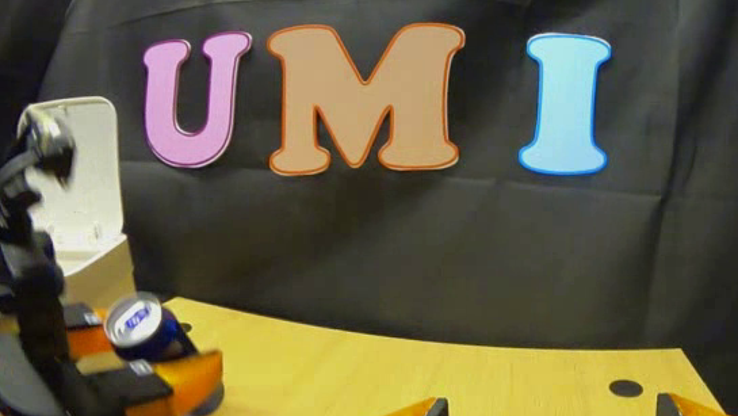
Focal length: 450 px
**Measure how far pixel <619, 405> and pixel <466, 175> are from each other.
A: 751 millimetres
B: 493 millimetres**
B: 493 millimetres

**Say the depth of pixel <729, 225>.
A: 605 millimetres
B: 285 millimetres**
A: 605 millimetres

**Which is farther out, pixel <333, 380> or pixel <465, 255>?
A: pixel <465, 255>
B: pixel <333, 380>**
A: pixel <465, 255>

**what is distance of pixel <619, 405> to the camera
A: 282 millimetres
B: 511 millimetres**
B: 511 millimetres

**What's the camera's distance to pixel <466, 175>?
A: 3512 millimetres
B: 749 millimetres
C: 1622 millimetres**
B: 749 millimetres

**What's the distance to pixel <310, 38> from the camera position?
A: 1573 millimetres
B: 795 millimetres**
B: 795 millimetres

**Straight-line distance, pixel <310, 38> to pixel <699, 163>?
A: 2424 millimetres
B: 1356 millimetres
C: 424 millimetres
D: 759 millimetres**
D: 759 millimetres

